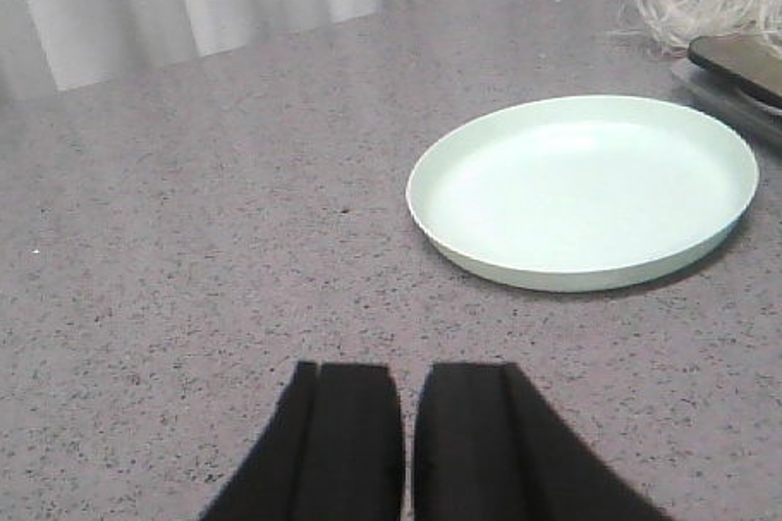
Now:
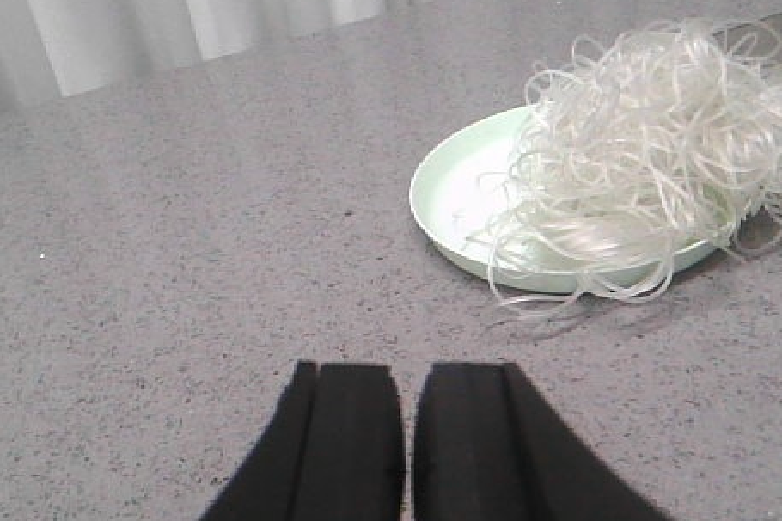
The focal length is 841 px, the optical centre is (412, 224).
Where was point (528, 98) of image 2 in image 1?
[526, 96]
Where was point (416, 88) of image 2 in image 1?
[414, 85]
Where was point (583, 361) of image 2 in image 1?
[580, 360]
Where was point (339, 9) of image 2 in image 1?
[337, 6]
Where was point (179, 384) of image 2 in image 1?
[174, 380]
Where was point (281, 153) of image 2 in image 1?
[277, 150]
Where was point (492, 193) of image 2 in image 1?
[491, 190]
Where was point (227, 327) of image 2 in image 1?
[223, 324]
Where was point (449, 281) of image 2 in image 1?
[446, 278]
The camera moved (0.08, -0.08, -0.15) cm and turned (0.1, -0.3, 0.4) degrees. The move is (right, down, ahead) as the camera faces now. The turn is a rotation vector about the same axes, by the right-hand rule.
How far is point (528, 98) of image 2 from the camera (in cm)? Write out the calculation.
In image 1: (526, 96)
Lens distortion: small
Corrected for the turn = (526, 96) rotated by (-0.1, 0.3, -0.4) degrees = (530, 97)
Disparity in x = 530 - 528 = 2 px, too small to triangulate
Depth by eye ~ 59.7 cm
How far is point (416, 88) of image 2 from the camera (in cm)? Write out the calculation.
In image 1: (414, 85)
Lens distortion: small
Corrected for the turn = (414, 85) rotated by (-0.1, 0.3, -0.4) degrees = (417, 86)
Disparity in y = 86 - 88 = -2 px, too small to triangulate
Depth by eye ~ 64.6 cm
